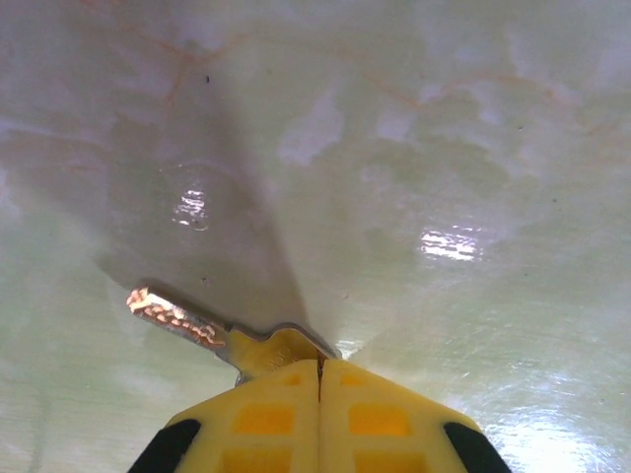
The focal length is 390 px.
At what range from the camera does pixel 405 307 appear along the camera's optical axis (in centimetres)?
8.8

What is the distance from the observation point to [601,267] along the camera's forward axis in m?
0.08

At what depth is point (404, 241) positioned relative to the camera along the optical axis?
0.260 feet

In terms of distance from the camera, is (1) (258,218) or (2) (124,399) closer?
(1) (258,218)

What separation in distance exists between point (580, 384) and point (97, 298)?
12.1 centimetres

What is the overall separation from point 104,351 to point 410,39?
97mm

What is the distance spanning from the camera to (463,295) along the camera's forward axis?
0.09m

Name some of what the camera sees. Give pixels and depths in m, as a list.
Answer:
- small key [196, 323]: 0.090 m

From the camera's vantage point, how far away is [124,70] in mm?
64

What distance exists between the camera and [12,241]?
80mm

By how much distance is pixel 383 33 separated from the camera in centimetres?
6.0

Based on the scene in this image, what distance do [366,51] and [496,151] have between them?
2.9 cm

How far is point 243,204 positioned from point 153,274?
27 millimetres

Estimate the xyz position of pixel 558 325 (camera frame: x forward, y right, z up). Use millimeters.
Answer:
(90, 57, -21)

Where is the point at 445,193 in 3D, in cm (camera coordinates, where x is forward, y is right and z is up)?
(7.4, 2.5, 0.8)

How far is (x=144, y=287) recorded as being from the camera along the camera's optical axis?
86 millimetres

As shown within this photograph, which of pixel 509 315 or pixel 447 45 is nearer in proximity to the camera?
pixel 447 45
